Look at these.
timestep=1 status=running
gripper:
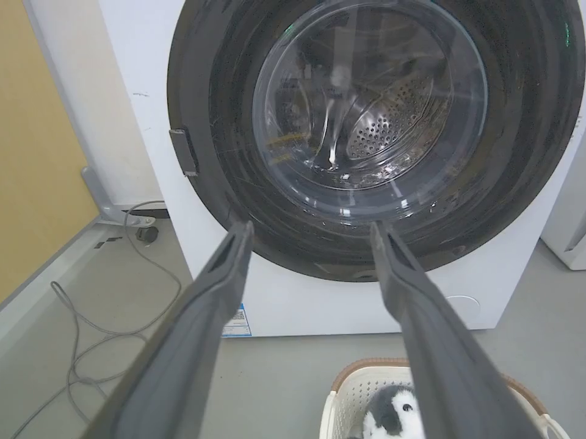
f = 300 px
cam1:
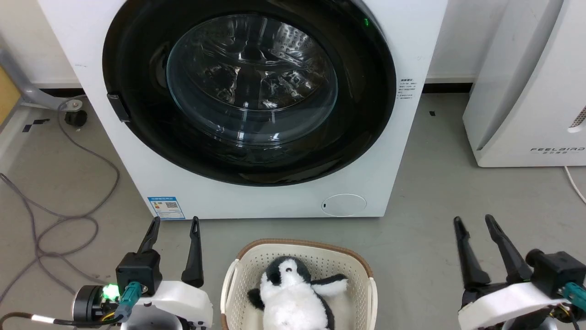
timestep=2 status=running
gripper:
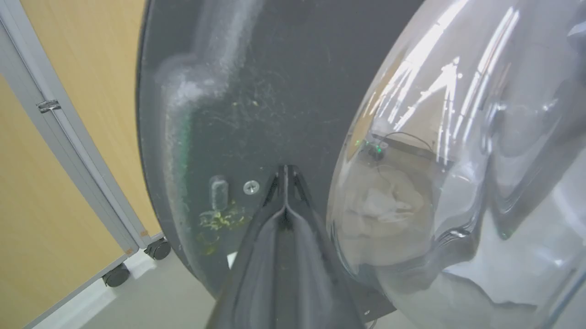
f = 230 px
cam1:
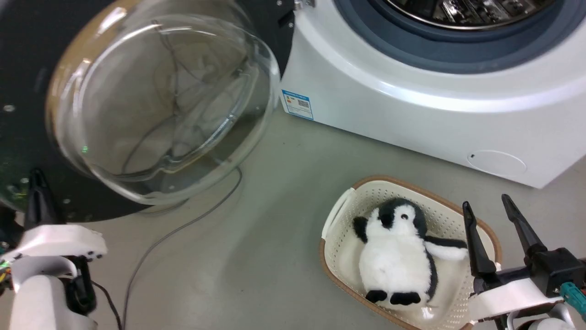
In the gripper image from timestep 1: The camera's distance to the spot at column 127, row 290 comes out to 87.5cm.
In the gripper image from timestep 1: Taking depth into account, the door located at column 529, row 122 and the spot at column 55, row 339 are 105.1cm apart.
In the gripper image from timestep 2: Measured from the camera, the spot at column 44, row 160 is 47.8cm away.
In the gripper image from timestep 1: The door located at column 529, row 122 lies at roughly 32.6cm from the camera.
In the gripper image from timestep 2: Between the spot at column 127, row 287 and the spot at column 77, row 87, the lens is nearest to the spot at column 77, row 87.
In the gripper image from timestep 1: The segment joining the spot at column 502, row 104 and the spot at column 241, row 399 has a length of 64.9cm.
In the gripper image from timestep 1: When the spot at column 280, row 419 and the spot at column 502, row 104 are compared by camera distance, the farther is the spot at column 280, row 419.
